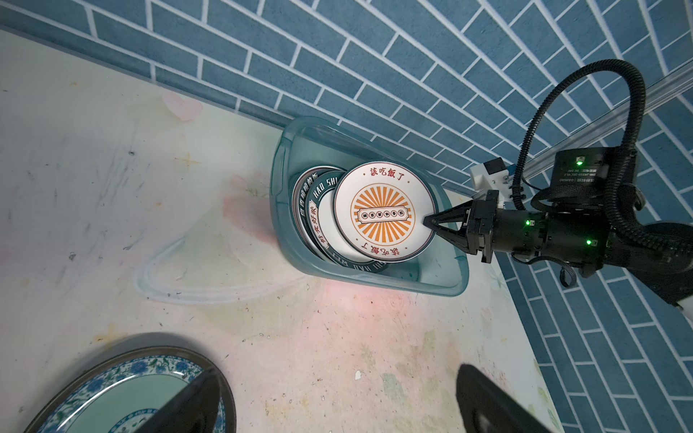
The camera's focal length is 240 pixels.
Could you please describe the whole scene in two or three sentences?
A black robot arm reaches in from the right towards a teal plastic bin holding several round, plate-like items, the top one with an orange sunburst design. The bin sits on a pale, stained surface beside a wall with a blue brick-tile pattern. A blue-patterned plate is partly visible at the bottom left.
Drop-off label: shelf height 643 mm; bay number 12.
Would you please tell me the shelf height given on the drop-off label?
The shelf height on the label is 643 mm.
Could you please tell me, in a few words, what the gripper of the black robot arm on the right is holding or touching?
The white plate with an orange sunburst
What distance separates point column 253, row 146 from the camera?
40.9cm
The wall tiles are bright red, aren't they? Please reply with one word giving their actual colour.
Blue
